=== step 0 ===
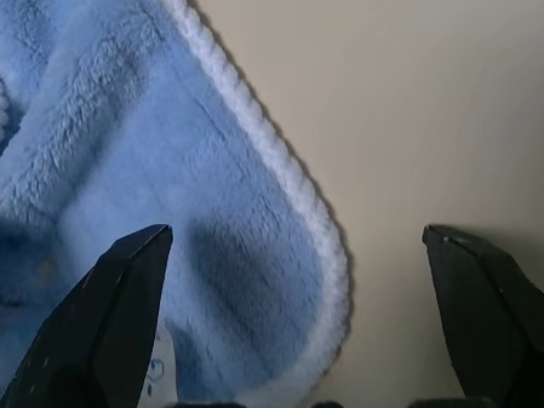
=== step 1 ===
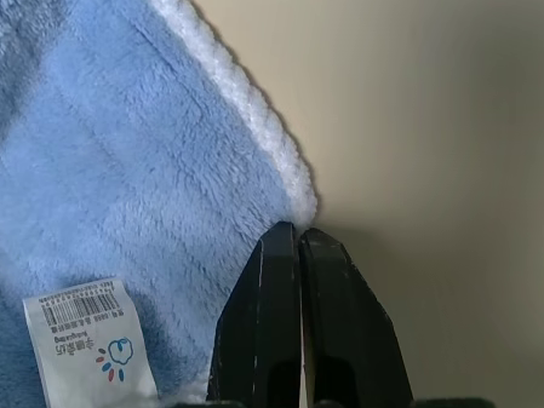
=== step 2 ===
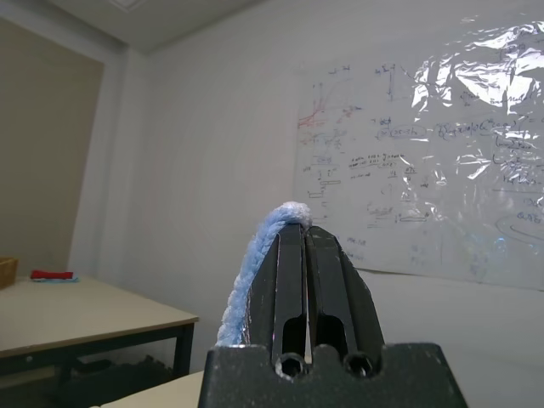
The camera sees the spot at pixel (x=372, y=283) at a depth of 1158 mm.
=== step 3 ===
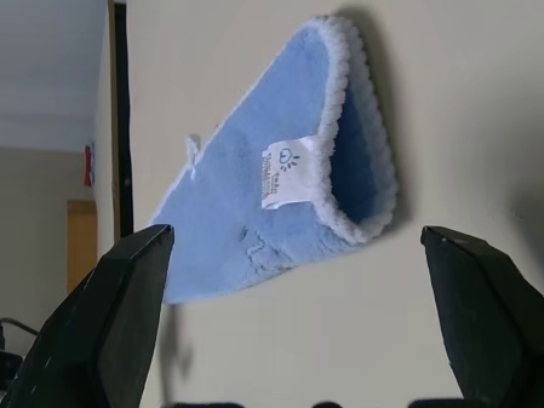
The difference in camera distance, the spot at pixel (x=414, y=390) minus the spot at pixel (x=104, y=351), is 103 mm.
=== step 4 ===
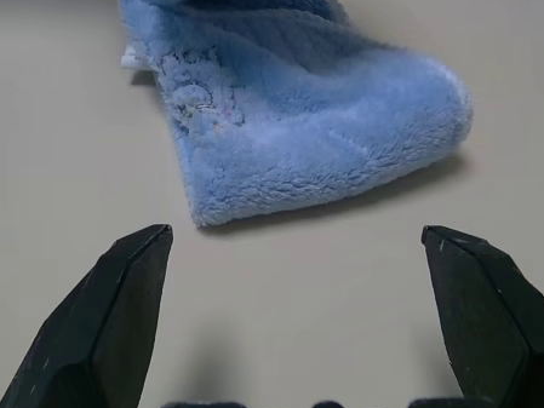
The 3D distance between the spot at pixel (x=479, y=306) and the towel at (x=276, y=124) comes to 115 mm.
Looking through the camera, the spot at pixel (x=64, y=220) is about 188 mm away.
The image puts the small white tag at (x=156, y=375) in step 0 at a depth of 125 mm.
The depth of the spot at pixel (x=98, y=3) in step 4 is 292 mm.
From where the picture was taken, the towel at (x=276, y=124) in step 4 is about 190 mm away.
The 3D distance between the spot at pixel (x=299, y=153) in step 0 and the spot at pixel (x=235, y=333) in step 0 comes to 54 mm.
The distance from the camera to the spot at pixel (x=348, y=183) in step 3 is 193 mm.
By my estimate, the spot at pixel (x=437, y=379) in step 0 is 124 mm from the camera.
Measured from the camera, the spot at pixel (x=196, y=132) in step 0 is 137 mm away.
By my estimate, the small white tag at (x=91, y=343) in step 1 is 113 mm from the camera.
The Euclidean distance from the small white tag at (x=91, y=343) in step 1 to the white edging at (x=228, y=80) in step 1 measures 71 mm.
